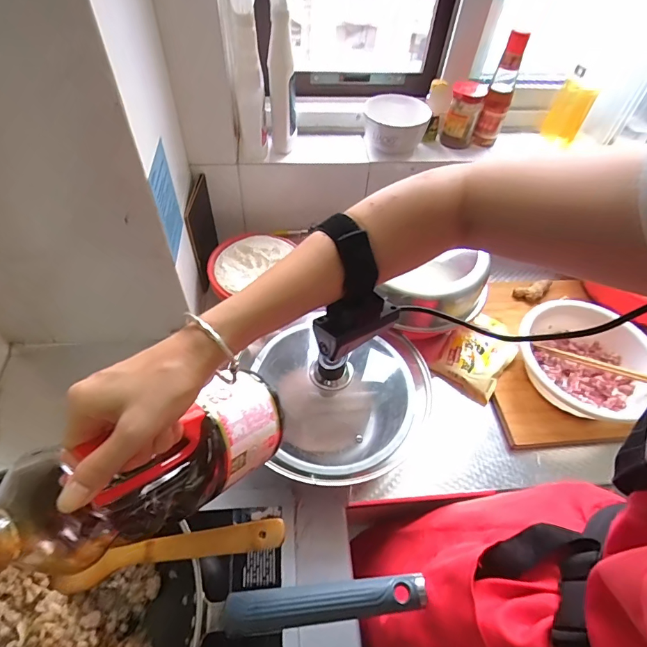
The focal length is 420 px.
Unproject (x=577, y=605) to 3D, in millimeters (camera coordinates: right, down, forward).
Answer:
(203, 226, 334)

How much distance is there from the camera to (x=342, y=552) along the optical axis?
59.1 centimetres

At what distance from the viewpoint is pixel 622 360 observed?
75.1 cm

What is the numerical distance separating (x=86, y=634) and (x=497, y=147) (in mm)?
1000

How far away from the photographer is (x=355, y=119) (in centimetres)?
81.3

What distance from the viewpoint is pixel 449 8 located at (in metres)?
0.701

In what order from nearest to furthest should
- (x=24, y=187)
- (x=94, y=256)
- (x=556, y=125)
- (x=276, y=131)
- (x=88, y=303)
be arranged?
(x=24, y=187) → (x=94, y=256) → (x=88, y=303) → (x=276, y=131) → (x=556, y=125)

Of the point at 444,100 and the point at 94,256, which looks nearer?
the point at 94,256

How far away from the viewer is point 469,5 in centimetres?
71.6

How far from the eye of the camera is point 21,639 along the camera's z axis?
43.2 cm

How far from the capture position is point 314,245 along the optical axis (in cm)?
29.1

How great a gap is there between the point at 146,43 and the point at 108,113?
0.699 ft

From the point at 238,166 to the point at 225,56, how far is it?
17.9 centimetres

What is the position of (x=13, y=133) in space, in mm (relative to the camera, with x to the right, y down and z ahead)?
(-353, -216, 474)

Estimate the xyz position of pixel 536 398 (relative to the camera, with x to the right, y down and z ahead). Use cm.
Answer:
(36.9, 13.1, 72.3)

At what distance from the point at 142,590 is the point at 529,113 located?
1.006 meters

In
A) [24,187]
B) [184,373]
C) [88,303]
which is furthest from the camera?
[88,303]

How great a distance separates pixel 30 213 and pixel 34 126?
12.1 centimetres

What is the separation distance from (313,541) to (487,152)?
0.775 metres

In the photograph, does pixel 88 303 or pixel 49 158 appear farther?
pixel 88 303

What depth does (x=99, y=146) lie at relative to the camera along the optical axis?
0.484m

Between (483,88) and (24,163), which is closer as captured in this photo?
(24,163)

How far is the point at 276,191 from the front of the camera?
817 mm
